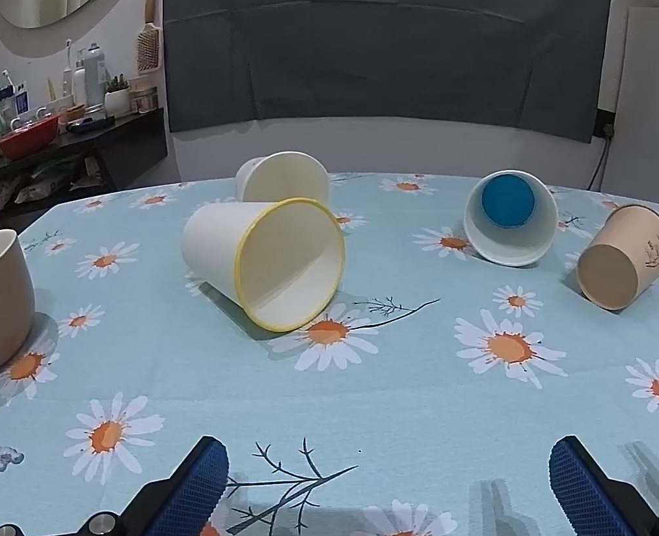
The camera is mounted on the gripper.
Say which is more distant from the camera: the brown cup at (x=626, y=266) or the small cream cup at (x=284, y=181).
The small cream cup

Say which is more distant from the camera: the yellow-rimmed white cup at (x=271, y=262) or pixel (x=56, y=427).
The yellow-rimmed white cup at (x=271, y=262)

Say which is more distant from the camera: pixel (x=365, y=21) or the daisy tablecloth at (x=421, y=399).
Pixel (x=365, y=21)

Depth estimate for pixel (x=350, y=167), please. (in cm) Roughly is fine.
Roughly 101 cm

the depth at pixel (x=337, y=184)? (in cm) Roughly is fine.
Roughly 47 cm

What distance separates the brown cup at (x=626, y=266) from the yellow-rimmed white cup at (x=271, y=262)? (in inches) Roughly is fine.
Roughly 9 in

